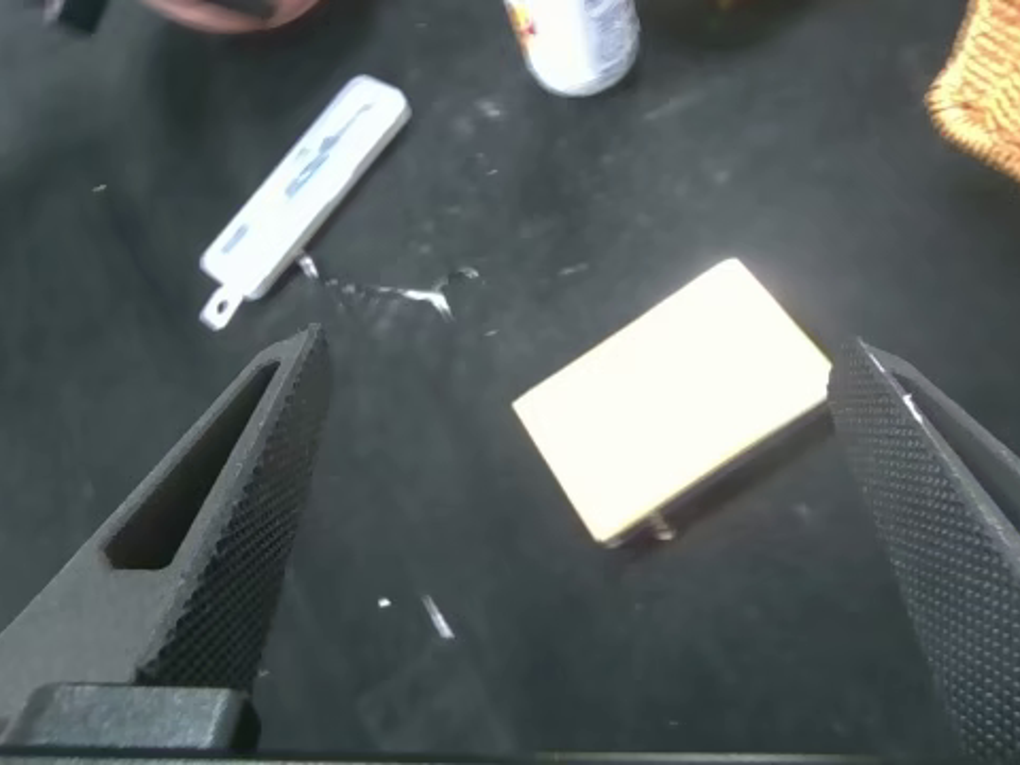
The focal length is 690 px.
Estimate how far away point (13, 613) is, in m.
0.316
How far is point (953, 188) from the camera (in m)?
0.254
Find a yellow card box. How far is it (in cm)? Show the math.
Pixel: (672, 394)
Edges: (555, 477), (790, 320)
Size in pixels = sqrt((790 - 555)^2 + (477 - 320)^2) = 283 px
Real size ≈ 9.8 cm
Distance from the camera = focal length * real size / size in pixels = 690 * 9.8 / 283 = 23.9 cm
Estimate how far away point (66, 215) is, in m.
0.402
